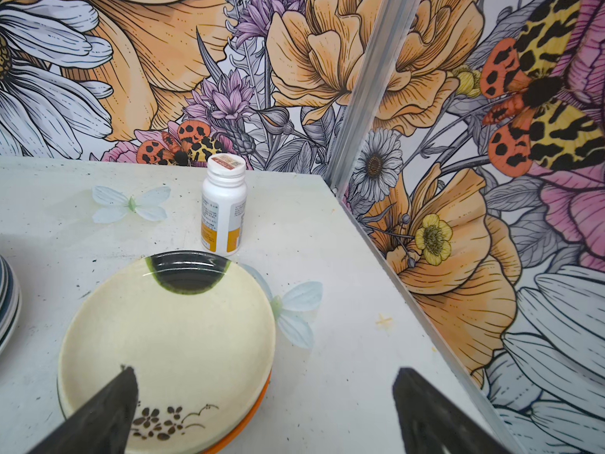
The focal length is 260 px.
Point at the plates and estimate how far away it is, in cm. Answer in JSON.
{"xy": [163, 330], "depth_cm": 21.3}
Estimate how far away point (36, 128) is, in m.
0.391
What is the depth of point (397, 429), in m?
0.215
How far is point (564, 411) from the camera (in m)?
0.239
